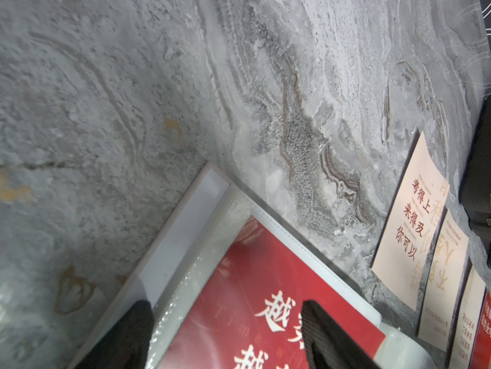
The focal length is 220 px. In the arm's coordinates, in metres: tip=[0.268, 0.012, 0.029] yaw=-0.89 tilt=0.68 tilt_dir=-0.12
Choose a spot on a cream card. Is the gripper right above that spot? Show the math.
Cream card: at (418, 205)
Where the gripper would land: (214, 301)
Offset right in the image ≈ 0.241 m
Offset up in the image ≈ 0.030 m
Image right, in the arm's axes = (cos(yaw), sin(yaw)) = (cos(-0.89), sin(-0.89)) = (0.629, -0.777)
Image up, in the arm's axes = (-sin(yaw), cos(yaw)) = (0.777, 0.629)
Move = offset right × image right + offset up × image up = 0.241 × (0.629, -0.777) + 0.030 × (0.777, 0.629) = (0.175, -0.168) m
Goal = tip + move = (0.268, 0.012) + (0.175, -0.168) = (0.443, -0.156) m
Length of the move = √(0.175² + (-0.168)²) = 0.243 m
Lined up (within 0.02 m)? 0.243 ≥ 0.02, so no
